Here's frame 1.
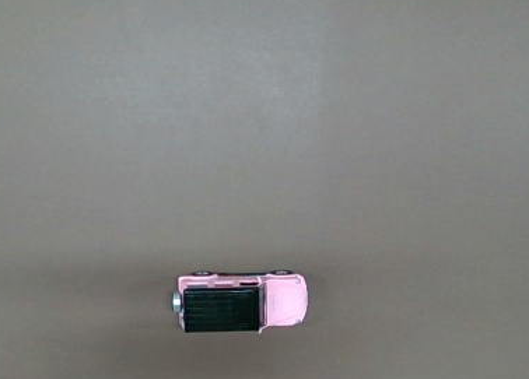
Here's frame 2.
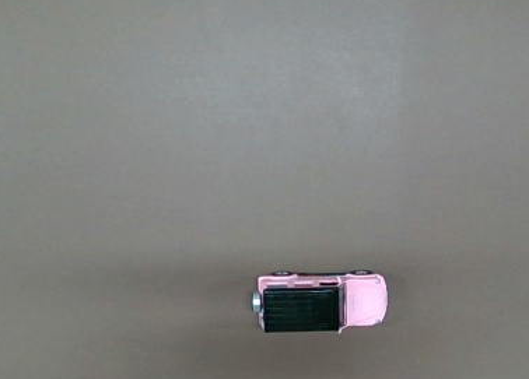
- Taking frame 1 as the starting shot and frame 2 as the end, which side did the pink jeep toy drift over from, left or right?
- left
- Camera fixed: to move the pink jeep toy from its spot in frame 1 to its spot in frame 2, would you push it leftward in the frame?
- no
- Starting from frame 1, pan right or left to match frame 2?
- left
